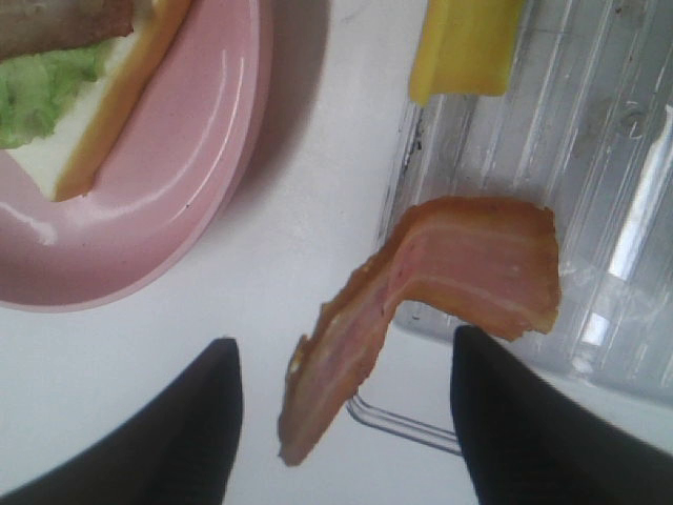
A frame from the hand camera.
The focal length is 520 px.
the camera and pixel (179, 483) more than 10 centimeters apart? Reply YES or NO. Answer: NO.
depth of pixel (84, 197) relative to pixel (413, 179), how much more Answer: ~2.8 centimeters.
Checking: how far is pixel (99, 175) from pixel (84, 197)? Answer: ~1.2 centimeters.
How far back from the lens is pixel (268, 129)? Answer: ~19.7 centimeters.
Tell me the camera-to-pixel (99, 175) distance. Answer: ~21.4 centimeters.
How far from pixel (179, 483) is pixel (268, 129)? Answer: ~14.1 centimeters.
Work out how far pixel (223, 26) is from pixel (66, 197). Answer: ~9.0 centimeters.
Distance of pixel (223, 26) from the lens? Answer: ~18.3 centimeters.
